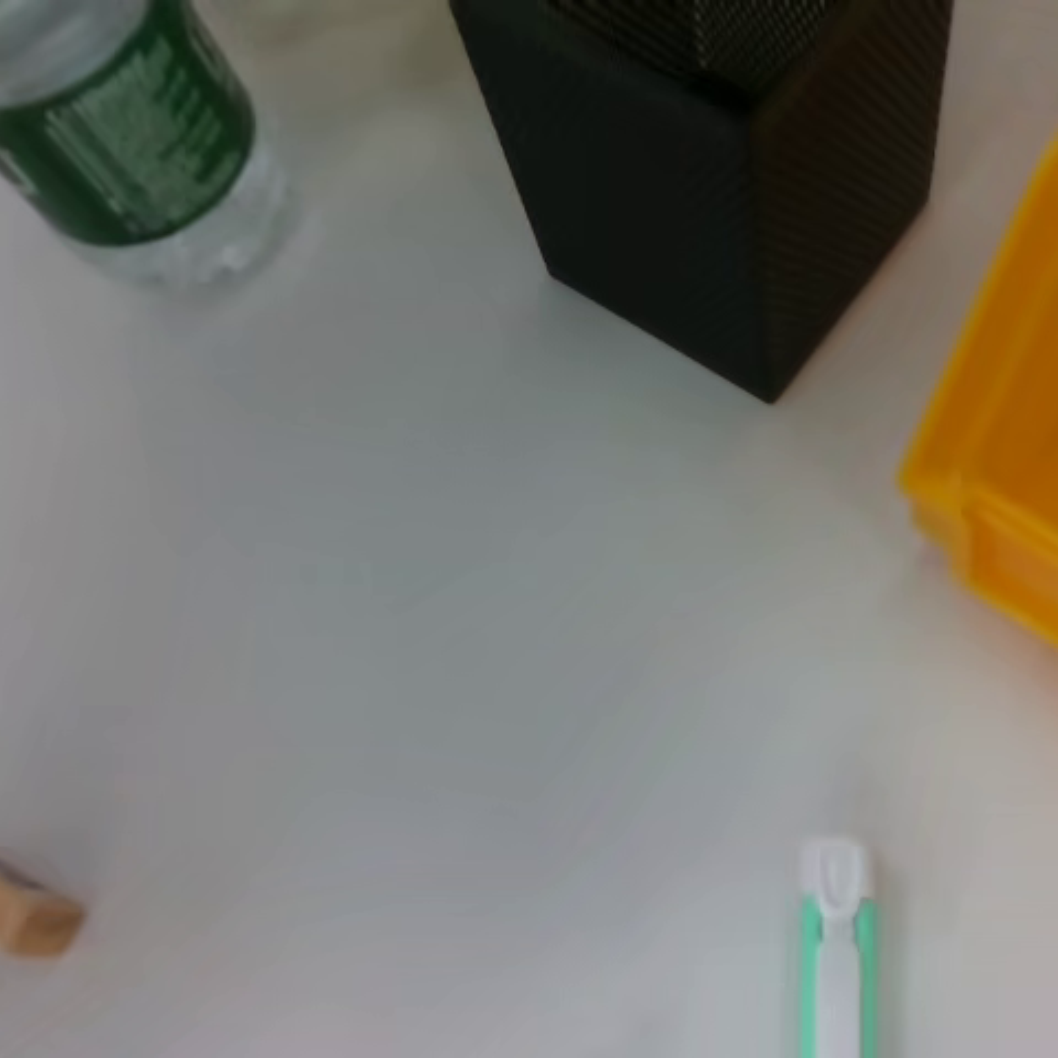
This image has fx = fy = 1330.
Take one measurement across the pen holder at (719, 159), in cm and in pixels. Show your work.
True size ≈ 10.0 cm
Edge pixels: (523, 200), (926, 200)
Size in the image = 926 − 523 = 403 px
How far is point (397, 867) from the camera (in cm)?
29.4
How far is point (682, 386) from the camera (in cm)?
32.9
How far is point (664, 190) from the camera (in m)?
0.26
